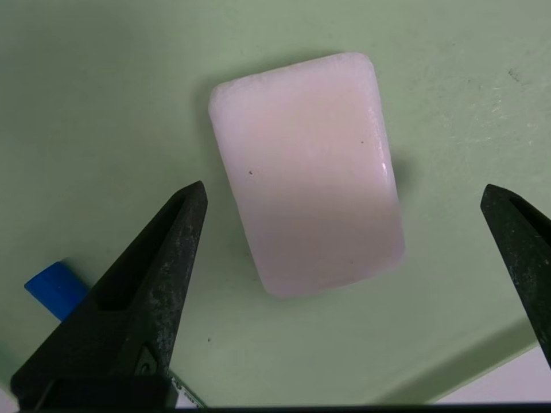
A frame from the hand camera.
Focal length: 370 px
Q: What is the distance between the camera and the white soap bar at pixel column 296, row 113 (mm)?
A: ~128 mm
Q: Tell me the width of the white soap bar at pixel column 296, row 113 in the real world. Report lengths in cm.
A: ~5.8 cm
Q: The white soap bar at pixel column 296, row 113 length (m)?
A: ~0.083 m
